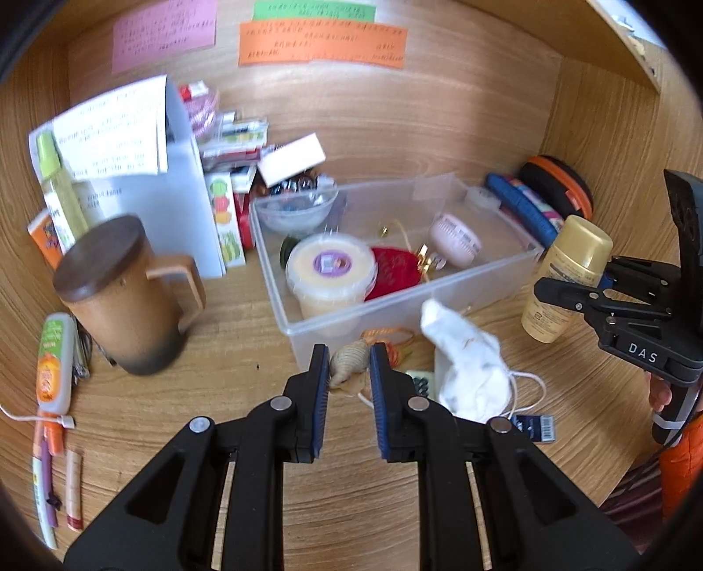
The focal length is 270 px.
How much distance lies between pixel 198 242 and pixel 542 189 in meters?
0.49

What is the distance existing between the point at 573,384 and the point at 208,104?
46.4 centimetres

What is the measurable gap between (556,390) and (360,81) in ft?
1.37

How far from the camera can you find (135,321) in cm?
14.6

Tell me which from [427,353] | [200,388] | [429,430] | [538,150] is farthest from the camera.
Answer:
[538,150]

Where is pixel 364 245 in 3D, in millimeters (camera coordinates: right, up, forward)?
(11, 31, 217)

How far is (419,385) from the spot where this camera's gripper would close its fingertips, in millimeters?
87

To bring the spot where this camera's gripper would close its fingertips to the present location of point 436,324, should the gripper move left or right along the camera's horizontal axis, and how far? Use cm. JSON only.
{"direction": "right", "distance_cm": 6.0}

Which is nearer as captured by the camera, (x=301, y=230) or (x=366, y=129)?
(x=301, y=230)

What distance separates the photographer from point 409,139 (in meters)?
0.35

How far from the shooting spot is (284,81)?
0.825 ft

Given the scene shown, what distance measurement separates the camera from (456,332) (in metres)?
0.18

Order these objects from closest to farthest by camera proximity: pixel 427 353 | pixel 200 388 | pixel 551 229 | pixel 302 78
1. pixel 200 388
2. pixel 427 353
3. pixel 302 78
4. pixel 551 229

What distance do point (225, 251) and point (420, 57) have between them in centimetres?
35.2

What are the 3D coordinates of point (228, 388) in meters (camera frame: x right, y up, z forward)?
(-0.097, -0.083, 0.187)

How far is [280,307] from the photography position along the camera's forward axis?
16.0 cm

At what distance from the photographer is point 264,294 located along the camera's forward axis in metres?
0.26

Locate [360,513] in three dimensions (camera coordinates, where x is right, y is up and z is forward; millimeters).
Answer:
(6, -151, 131)

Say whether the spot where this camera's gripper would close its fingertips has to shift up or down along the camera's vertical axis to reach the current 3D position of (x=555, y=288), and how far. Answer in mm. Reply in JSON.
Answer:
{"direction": "up", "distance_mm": 32}

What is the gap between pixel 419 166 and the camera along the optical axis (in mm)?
383

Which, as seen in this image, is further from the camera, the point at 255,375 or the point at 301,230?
the point at 301,230

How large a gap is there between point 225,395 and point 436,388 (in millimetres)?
162

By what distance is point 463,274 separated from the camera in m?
0.19

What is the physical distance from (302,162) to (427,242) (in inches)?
7.23

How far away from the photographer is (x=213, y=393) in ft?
0.60

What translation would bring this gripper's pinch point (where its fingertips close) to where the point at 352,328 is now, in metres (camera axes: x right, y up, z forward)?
(0.001, 0.006, 0.043)

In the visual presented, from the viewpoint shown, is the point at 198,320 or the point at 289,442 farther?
the point at 198,320
